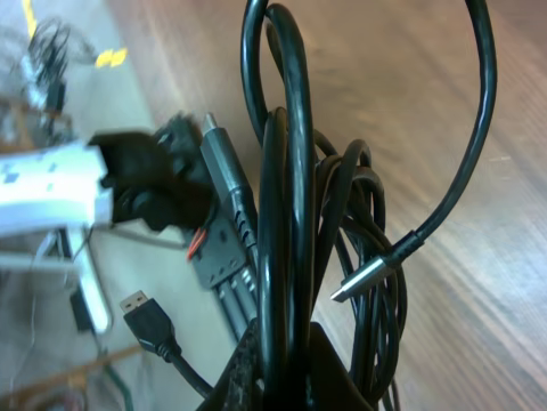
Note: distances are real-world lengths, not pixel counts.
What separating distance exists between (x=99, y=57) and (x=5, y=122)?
24.81 inches

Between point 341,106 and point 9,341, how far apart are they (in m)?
2.39

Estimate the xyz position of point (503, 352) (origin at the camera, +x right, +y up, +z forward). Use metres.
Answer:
(0.202, -0.129, 0.310)

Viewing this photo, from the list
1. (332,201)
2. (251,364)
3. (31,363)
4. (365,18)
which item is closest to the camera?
(251,364)

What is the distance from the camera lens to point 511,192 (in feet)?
1.08

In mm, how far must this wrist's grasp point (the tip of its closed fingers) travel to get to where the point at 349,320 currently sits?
307

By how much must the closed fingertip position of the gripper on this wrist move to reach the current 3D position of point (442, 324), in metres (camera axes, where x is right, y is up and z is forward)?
(0.153, -0.078, 0.242)

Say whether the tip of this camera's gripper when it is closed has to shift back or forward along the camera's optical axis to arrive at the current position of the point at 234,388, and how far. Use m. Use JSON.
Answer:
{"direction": "back", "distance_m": 0.033}

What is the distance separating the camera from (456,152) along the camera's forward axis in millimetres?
361

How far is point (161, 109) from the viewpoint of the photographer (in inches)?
23.05

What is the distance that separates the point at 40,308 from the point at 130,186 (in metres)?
2.08

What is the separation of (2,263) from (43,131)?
79.9 cm

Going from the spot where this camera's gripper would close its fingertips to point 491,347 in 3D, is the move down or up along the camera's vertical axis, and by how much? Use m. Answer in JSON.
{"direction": "down", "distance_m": 0.092}

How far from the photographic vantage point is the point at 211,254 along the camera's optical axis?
44.7 centimetres

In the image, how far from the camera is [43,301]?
6.608ft

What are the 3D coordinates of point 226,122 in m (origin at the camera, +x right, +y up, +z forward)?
(-0.064, 0.114, 0.516)

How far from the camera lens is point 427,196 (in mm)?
366

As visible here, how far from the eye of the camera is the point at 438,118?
377mm

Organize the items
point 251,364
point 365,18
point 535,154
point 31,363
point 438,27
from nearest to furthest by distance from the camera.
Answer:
point 251,364 < point 535,154 < point 438,27 < point 365,18 < point 31,363

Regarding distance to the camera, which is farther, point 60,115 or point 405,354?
point 60,115

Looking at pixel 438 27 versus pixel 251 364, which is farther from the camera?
pixel 438 27

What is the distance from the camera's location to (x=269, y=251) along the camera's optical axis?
79 millimetres

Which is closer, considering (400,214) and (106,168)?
(106,168)

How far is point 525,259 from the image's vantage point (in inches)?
12.40

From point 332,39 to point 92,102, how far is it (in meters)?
2.07

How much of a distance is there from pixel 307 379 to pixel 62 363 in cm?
218.8

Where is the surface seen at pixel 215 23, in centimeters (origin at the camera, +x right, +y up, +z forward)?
(-8.7, 27.7, 56.6)
